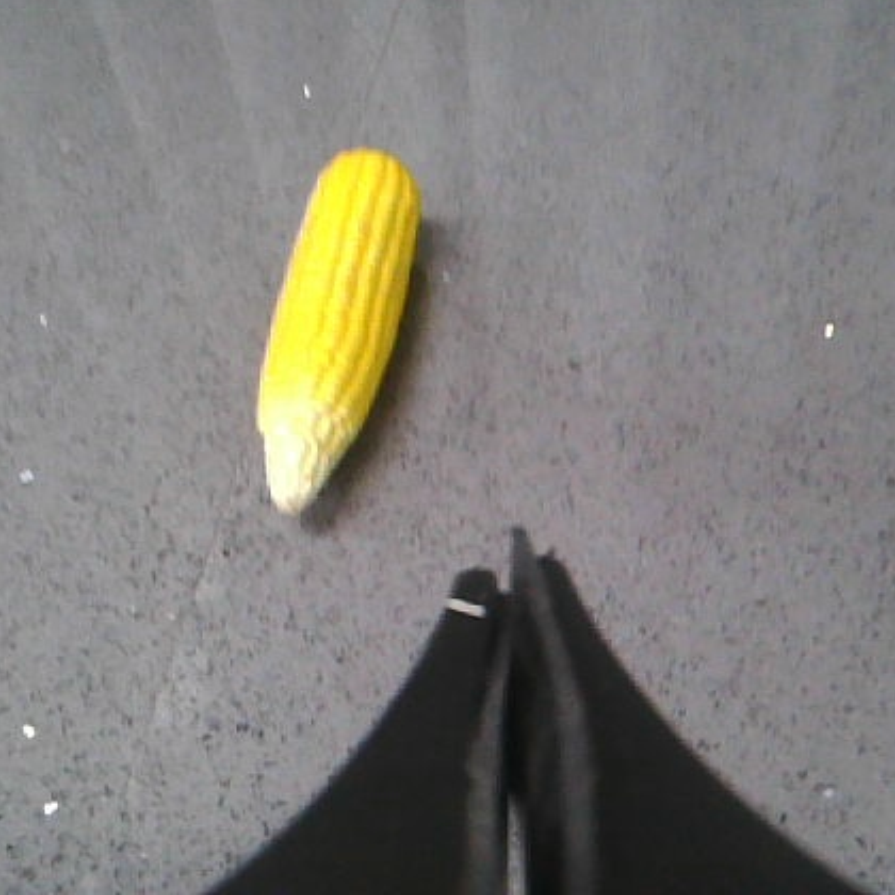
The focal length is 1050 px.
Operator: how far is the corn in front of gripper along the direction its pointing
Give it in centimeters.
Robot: 27.3 cm
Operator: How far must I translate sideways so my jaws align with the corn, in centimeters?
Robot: left 6.3 cm
